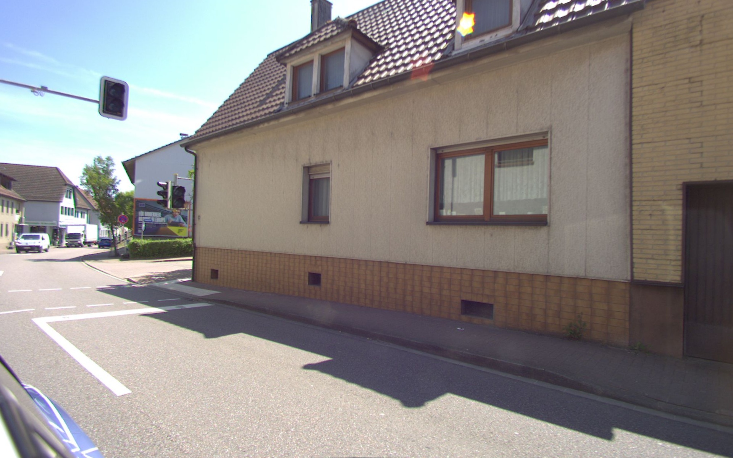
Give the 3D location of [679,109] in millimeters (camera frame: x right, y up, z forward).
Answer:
(3942, 1421, 4707)

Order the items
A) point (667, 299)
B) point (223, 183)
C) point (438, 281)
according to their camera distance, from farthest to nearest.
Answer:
point (223, 183), point (438, 281), point (667, 299)

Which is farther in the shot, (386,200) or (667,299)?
(386,200)

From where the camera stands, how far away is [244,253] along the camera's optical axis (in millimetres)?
11104

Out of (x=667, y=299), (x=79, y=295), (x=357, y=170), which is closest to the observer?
(x=667, y=299)

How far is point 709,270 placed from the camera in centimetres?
473

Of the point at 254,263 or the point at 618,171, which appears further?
the point at 254,263

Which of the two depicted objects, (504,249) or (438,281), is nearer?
(504,249)

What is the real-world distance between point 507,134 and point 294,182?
17.5 feet

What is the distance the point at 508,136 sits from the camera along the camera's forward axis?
637cm

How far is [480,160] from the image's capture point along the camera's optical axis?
7.07 metres

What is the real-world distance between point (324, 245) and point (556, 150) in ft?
17.0

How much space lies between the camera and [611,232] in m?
5.20

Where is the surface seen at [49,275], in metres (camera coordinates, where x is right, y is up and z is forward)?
(-12.13, -1.82, 14.83)

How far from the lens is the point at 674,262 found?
4.71 metres

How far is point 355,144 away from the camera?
27.4ft

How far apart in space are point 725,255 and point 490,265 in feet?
9.36

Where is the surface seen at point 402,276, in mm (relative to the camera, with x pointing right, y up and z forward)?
(817, -922, 7442)

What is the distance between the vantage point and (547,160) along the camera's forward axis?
20.5 feet

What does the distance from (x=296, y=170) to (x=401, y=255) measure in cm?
376

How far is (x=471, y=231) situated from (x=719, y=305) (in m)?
3.23

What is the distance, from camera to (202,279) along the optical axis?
501 inches

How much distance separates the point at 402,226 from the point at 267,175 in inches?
185
